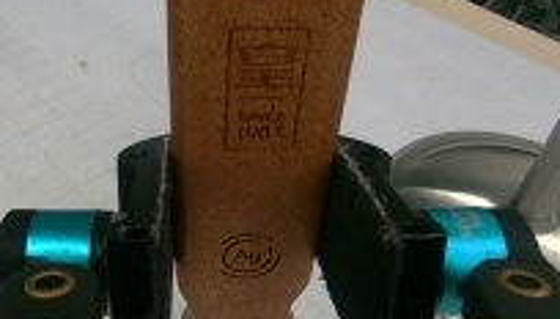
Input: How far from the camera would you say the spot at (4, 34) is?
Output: 414 mm
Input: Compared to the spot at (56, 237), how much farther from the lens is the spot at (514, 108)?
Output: 328 mm
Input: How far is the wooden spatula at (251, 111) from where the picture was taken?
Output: 86 mm
